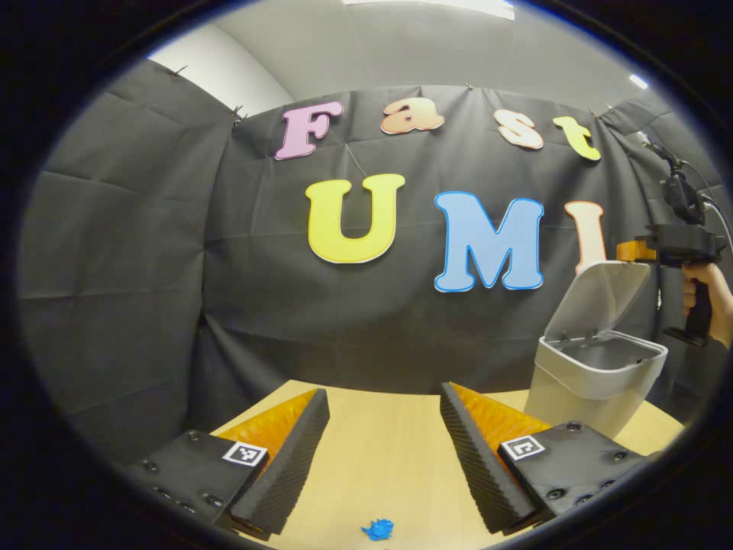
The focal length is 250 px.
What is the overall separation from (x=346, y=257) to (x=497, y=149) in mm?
708

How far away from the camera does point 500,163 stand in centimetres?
67.9

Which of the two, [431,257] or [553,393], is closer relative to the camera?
[553,393]

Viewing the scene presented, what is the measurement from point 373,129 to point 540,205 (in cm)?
69.5

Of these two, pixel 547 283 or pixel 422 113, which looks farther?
pixel 422 113

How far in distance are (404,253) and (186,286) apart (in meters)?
0.872

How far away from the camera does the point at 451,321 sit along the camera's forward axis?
0.687 meters

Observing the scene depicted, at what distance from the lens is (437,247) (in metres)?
0.714

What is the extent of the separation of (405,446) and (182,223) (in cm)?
115.5

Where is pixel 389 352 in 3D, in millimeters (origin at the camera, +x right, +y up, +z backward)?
(71, -275, -725)

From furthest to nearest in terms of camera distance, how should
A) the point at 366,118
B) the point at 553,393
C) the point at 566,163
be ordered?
the point at 366,118
the point at 566,163
the point at 553,393

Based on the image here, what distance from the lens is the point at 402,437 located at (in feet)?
1.501

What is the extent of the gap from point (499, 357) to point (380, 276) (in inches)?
18.86

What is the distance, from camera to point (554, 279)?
609mm

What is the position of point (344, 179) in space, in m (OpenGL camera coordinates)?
(-0.081, 0.390, -0.814)

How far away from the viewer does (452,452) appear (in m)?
0.374

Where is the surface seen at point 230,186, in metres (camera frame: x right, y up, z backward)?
(-0.645, 0.478, -0.955)

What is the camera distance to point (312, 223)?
2.699 feet

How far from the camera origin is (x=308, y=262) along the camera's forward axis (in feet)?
2.666

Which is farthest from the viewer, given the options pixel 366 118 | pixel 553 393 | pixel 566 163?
pixel 366 118

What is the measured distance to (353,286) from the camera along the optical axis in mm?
768

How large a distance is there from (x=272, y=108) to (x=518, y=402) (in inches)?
71.60
